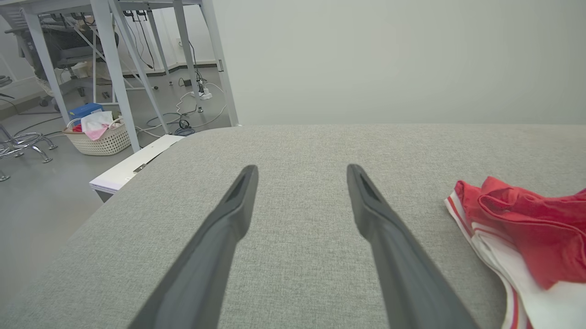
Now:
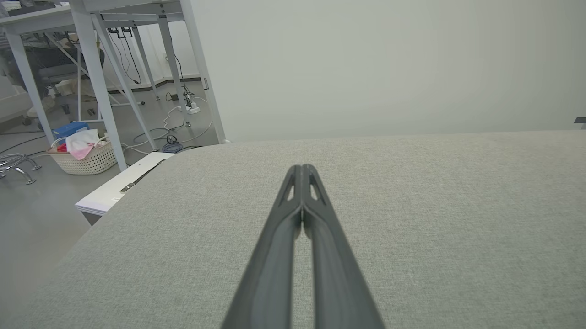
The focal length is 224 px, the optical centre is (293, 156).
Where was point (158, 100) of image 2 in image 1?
[171, 85]
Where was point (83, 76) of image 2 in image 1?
[98, 59]
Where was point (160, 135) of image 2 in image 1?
[173, 119]
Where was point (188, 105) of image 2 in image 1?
[201, 91]
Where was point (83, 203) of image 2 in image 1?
[97, 181]
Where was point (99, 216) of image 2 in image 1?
[111, 194]
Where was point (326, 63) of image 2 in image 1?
[346, 46]
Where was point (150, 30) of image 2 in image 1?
[164, 14]
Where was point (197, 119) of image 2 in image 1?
[209, 105]
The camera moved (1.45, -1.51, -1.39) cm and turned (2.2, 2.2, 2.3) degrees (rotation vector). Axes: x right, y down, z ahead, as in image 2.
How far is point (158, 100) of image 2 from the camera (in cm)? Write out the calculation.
Same point in image 1: (171, 85)
Lens distortion: small
Without the rotation = (171, 85) rotated by (-2.2, -2.2, -2.3) degrees = (158, 98)
Parallax in y = 98 − 100 = -2 px, too small to triangulate
Depth by eye ≈ 242.5 cm
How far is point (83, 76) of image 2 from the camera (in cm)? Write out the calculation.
Same point in image 1: (98, 59)
Lens distortion: too large to triangulate
Depth by eye ≈ 202.4 cm
